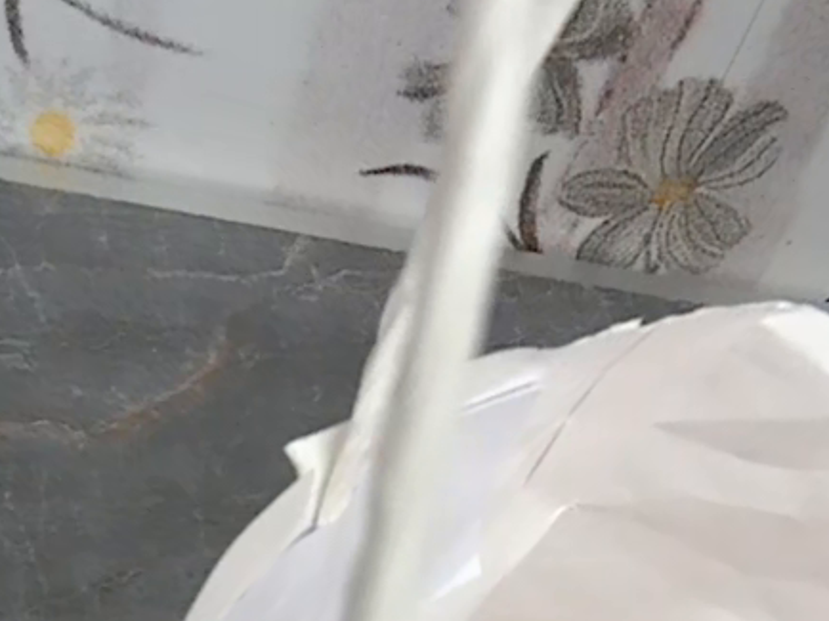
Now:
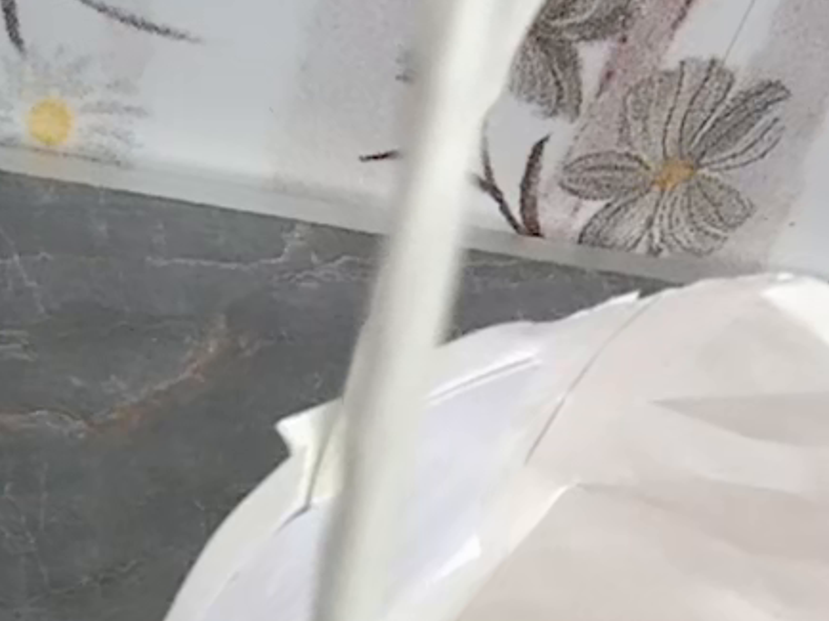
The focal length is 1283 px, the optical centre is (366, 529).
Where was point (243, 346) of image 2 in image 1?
[243, 358]
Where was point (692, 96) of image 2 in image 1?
[691, 115]
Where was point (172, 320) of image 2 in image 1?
[173, 331]
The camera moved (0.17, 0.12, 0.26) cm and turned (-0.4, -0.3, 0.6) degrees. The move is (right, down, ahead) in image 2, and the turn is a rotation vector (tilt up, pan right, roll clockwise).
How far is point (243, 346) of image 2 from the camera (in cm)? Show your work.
In image 1: (243, 358)
Lens distortion: small, but non-square pixels can throw off triangulation
Depth by eye ≈ 49.9 cm
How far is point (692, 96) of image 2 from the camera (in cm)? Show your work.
In image 1: (691, 115)
Lens distortion: small, but non-square pixels can throw off triangulation
Depth by eye ≈ 57.8 cm
